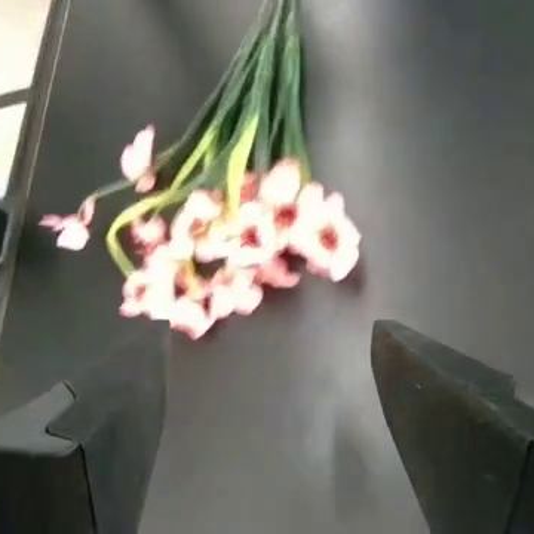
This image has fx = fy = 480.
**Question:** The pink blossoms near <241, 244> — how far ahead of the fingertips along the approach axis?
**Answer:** approximately 124 mm

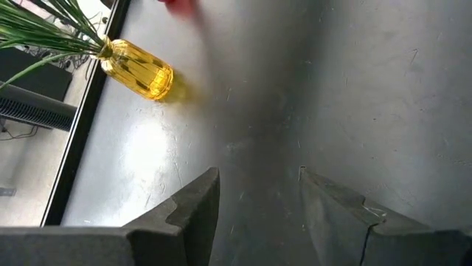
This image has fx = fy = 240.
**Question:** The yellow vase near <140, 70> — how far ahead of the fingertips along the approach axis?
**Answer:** approximately 246 mm

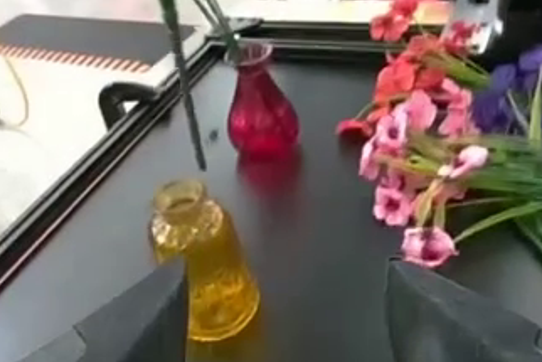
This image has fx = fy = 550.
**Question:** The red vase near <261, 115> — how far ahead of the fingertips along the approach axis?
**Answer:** approximately 393 mm

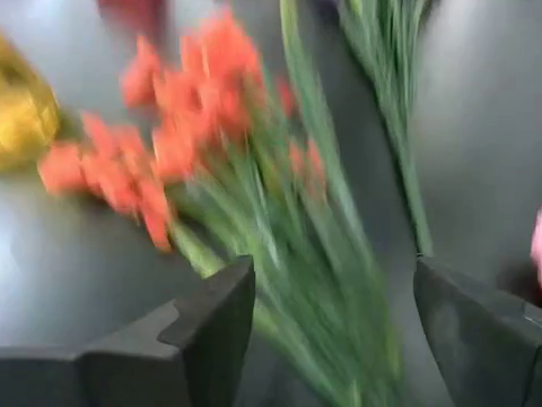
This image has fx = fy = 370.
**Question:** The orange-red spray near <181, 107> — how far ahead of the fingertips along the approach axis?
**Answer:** approximately 87 mm

